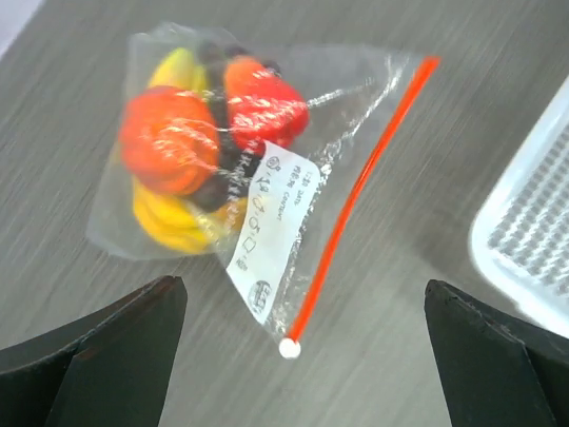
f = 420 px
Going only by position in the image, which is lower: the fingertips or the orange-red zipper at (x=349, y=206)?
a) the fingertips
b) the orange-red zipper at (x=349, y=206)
a
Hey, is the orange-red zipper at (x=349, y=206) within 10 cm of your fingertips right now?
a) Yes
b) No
b
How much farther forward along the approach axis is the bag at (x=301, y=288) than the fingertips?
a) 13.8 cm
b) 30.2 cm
a
